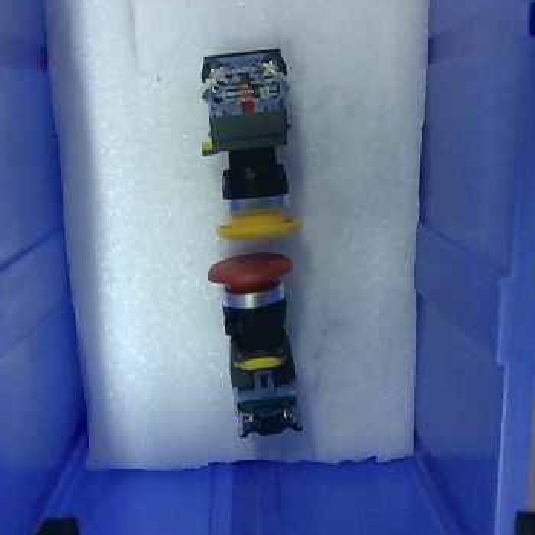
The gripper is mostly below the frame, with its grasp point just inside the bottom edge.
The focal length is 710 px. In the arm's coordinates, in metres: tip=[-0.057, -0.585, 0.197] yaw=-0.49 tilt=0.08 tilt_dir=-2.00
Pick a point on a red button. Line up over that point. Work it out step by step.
Red button: at (257, 346)
Going straight down, the gripper lands at: (265, 342)
Error right in the image ≈ -0.003 m
Error up in the image ≈ -0.001 m
Image right, in the arm's axes = (cos(yaw), sin(yaw)) = (cos(-0.49), sin(-0.49)) = (0.882, -0.471)
Image up, in the arm's axes = (-sin(yaw), cos(yaw)) = (0.471, 0.882)
Move = error right · image right + error up · image up = -0.003 · (0.882, -0.471) + (-0.001) · (0.471, 0.882) = (-0.003, 0.001) m
Goal = tip + move = (-0.057, -0.585) + (-0.003, 0.001) = (-0.060, -0.584) m
Length of the move = √((-0.003)² + 0.001²) = 0.003 m
Lined up to begin with (within 0.02 m)? 0.003 < 0.02, so yes
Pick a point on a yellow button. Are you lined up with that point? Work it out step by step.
Yellow button: at (248, 153)
Going straight down, the gripper lands at: (265, 342)
Error right in the image ≈ -0.006 m
Error up in the image ≈ 0.083 m
Image right, in the arm's axes = (cos(yaw), sin(yaw)) = (cos(-0.49), sin(-0.49)) = (0.882, -0.471)
Image up, in the arm's axes = (-sin(yaw), cos(yaw)) = (0.471, 0.882)
Move = error right · image right + error up · image up = -0.006 · (0.882, -0.471) + 0.083 · (0.471, 0.882) = (0.034, 0.076) m
Goal = tip + move = (-0.057, -0.585) + (0.034, 0.076) = (-0.023, -0.509) m
Length of the move = √(0.034² + 0.076²) = 0.083 m
Lined up (within 0.02 m)? 0.083 ≥ 0.02, so no
